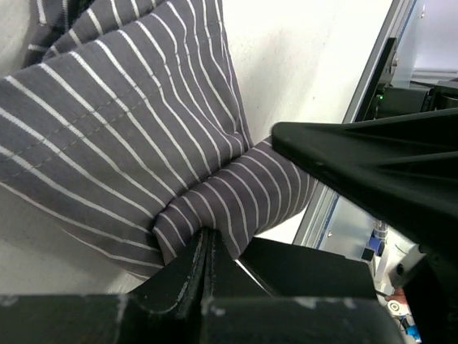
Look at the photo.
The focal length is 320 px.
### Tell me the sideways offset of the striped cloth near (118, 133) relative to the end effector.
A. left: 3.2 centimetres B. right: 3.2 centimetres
A

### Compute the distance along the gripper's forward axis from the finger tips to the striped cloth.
0.9 centimetres

